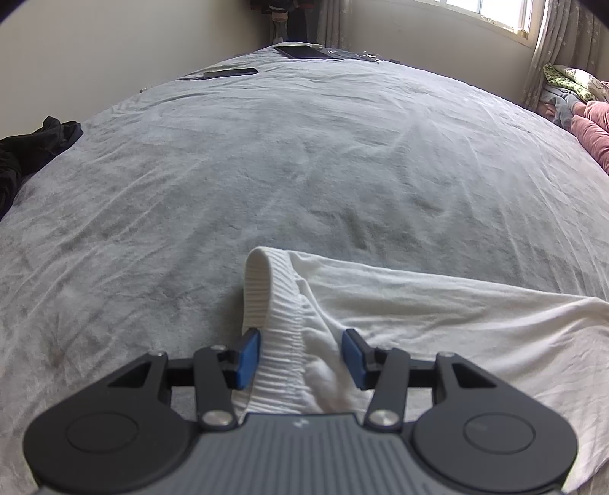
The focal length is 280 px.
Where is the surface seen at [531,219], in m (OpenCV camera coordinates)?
(0.284, -0.061, 0.262)

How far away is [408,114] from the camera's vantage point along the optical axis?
0.449 m

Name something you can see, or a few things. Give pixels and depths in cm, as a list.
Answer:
- grey bed sheet (305, 171): 28.9 cm
- tablet (301, 51): 93.9 cm
- white garment (438, 305): 18.1 cm
- phone (230, 72): 68.3 cm

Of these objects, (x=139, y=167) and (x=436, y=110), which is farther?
(x=436, y=110)

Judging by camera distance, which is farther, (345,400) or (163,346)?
(163,346)

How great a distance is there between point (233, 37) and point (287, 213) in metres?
1.994

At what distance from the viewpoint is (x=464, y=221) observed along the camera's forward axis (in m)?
0.245

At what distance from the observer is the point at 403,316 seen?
0.175 m

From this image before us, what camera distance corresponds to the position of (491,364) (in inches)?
6.01

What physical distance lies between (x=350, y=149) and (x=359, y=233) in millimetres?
155

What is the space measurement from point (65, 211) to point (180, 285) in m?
0.222

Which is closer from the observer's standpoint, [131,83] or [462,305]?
[462,305]

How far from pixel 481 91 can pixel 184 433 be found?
1.344 m

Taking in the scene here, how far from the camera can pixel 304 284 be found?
0.179m

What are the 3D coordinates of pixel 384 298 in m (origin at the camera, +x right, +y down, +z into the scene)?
(0.053, 0.019, 0.176)

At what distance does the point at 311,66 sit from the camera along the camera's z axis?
2.424ft

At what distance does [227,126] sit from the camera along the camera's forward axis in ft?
1.237

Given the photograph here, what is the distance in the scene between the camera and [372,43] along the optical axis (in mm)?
1614
